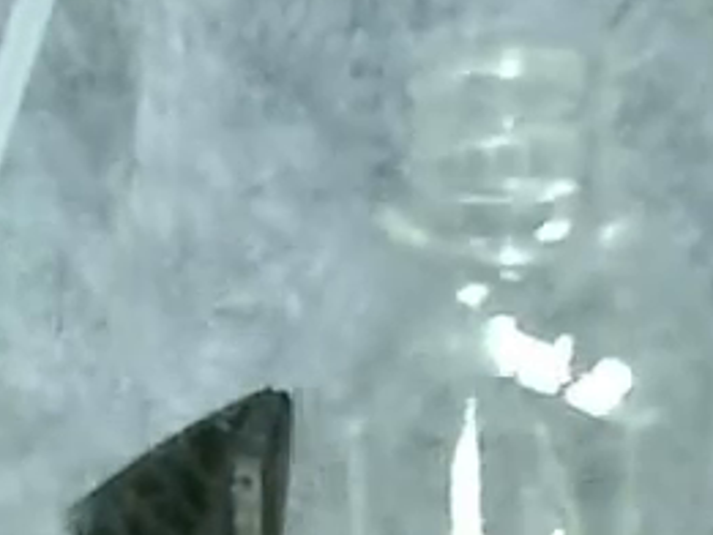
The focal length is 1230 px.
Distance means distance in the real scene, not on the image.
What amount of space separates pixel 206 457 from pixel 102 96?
1.65 inches

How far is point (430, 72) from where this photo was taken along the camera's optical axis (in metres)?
0.13

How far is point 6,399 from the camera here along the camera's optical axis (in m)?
0.14

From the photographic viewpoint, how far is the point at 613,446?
14.0 centimetres

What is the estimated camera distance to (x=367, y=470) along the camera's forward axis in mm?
141

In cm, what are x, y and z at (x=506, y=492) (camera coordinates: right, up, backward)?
(1.7, -2.6, -14.1)

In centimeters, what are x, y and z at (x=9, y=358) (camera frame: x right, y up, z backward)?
(-3.9, -1.0, -14.2)

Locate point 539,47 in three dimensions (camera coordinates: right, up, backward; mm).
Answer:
(19, 23, -129)

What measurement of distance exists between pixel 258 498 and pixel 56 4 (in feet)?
0.18

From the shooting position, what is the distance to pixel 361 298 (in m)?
0.14

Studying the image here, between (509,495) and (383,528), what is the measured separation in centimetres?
1.5

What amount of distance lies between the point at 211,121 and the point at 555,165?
3.8 cm

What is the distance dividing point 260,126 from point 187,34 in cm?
1.2

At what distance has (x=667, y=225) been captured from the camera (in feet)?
0.45

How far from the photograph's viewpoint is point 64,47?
129mm

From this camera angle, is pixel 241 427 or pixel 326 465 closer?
pixel 241 427

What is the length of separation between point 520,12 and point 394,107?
0.055ft

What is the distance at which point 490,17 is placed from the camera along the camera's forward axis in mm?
127

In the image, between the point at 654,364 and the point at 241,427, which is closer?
the point at 241,427

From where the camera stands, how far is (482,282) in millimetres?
135
